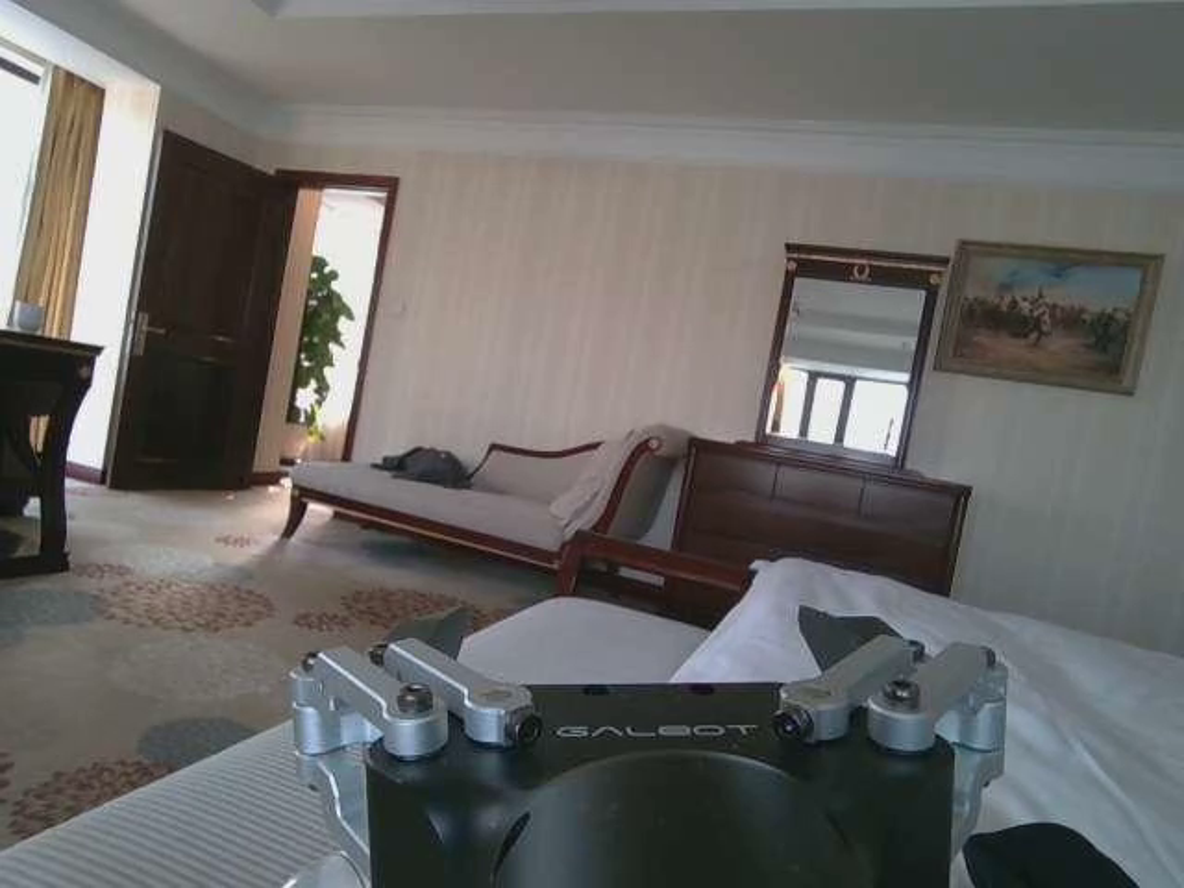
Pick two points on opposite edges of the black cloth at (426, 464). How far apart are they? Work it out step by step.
Actual size: about 48.3 cm
Opposite edges: (383, 457), (466, 472)
Size in the image = sqrt((466 - 383)^2 + (472 - 457)^2) = 84 px
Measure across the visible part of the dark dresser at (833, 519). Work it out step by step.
Actual size: about 114.9 cm
Opposite edges: (683, 492), (959, 543)
Size in the image = sqrt((959 - 683)^2 + (543 - 492)^2) = 281 px
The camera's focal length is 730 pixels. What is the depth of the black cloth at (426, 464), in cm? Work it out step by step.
Distance from the camera = focal length * actual size / size in the image = 730 * 48.3 / 84 = 419.8 cm
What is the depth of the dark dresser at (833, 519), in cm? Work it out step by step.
Distance from the camera = focal length * actual size / size in the image = 730 * 114.9 / 281 = 298.5 cm
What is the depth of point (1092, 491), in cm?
319.1
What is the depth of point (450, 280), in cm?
423.9
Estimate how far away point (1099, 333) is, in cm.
319.1
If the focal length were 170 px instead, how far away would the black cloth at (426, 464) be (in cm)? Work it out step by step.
Distance from the camera = focal length * actual size / size in the image = 170 * 48.3 / 84 = 97.8 cm
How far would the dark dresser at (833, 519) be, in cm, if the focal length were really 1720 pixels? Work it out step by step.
Distance from the camera = focal length * actual size / size in the image = 1720 * 114.9 / 281 = 703.3 cm
